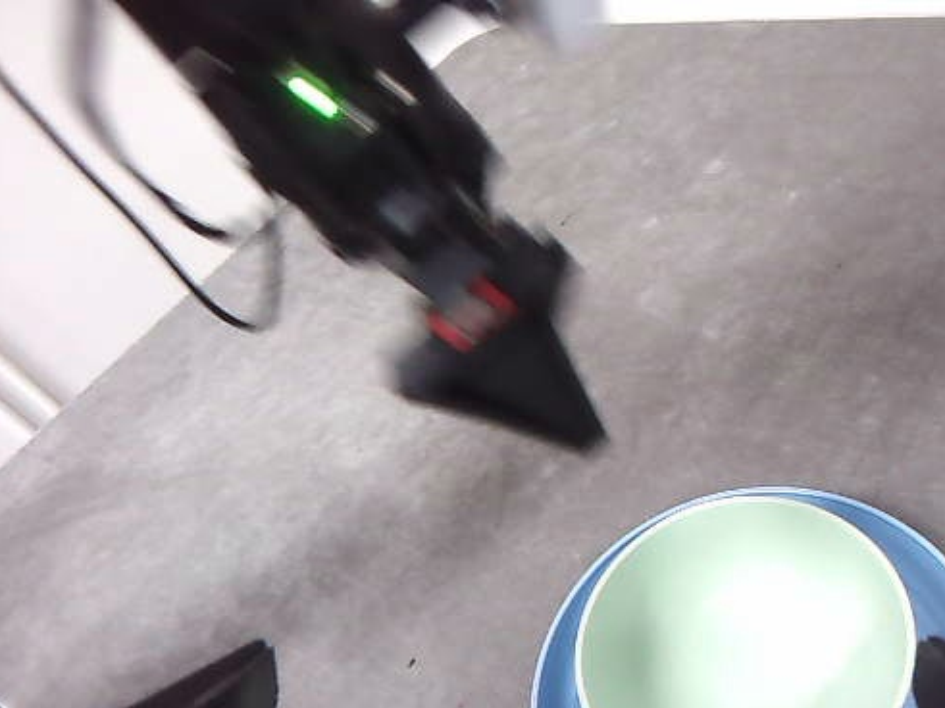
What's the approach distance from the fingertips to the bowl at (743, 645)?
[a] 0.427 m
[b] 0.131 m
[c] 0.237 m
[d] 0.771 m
c
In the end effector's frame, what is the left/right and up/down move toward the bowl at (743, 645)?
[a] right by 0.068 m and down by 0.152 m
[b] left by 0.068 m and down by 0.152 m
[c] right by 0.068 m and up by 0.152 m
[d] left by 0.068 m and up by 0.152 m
a
